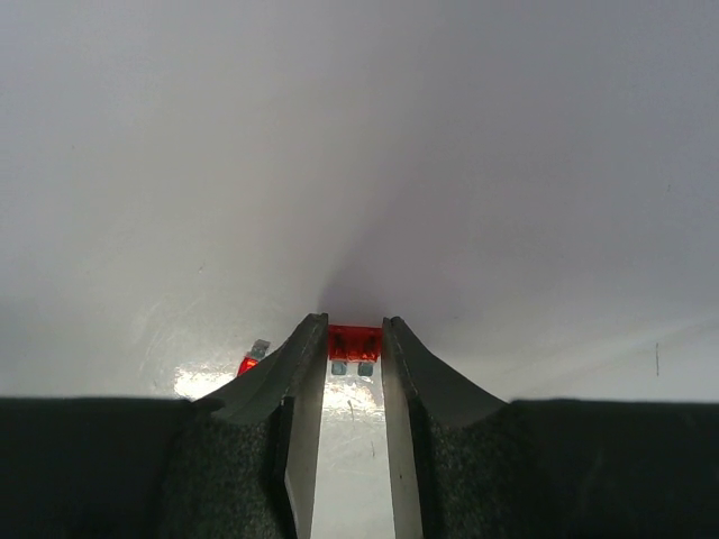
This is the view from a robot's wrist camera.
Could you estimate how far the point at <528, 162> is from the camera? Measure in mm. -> ~139 mm
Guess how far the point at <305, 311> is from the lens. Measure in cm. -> ~15.1 cm
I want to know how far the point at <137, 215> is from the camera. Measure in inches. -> ~5.6 in
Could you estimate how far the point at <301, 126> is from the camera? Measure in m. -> ~0.135 m
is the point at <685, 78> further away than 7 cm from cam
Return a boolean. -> True
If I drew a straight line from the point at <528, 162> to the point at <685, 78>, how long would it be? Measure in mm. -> ~53 mm
